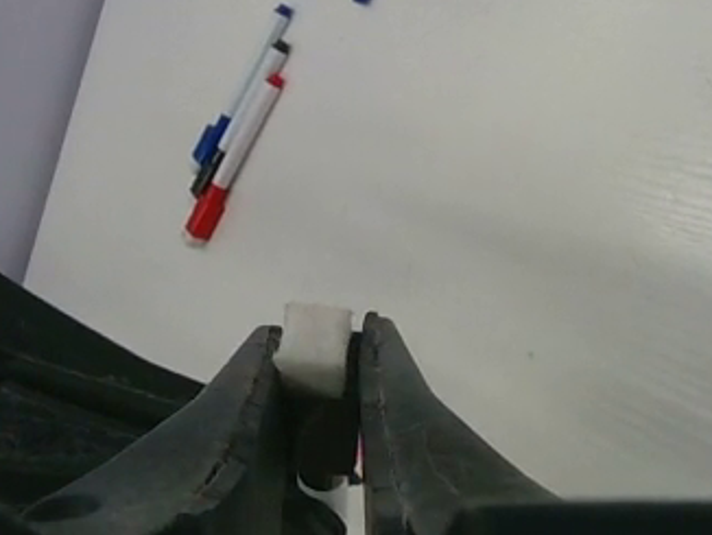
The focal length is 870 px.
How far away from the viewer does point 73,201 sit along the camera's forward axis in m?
0.659

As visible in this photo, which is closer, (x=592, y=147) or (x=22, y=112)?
(x=592, y=147)

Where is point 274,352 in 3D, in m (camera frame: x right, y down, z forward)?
(-0.012, 0.012, 0.126)

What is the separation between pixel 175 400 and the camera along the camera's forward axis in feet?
0.519

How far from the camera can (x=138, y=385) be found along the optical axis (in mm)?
158

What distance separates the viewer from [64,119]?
2.316ft

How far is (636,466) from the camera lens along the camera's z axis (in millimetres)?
272

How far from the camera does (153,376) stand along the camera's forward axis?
6.26 inches

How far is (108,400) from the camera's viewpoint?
15.3 centimetres

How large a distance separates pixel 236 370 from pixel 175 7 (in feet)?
1.683

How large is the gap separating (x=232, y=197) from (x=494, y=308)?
0.678ft

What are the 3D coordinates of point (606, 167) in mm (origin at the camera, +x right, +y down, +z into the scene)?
(87, -35, 299)

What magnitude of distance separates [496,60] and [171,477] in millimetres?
295

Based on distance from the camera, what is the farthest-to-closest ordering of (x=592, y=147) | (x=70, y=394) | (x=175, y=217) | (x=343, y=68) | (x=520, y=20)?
(x=175, y=217) > (x=343, y=68) > (x=520, y=20) > (x=592, y=147) > (x=70, y=394)

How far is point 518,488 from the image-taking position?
0.257ft

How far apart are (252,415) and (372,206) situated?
0.971 ft

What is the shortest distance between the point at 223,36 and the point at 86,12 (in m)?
0.223

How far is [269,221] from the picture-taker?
0.452 meters

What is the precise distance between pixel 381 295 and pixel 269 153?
0.418ft

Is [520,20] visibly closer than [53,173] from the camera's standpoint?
Yes

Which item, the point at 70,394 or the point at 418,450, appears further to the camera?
the point at 70,394

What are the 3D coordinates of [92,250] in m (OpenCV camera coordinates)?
(-0.188, -0.013, 0.615)

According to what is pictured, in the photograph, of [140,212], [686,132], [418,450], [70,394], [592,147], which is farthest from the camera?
[140,212]
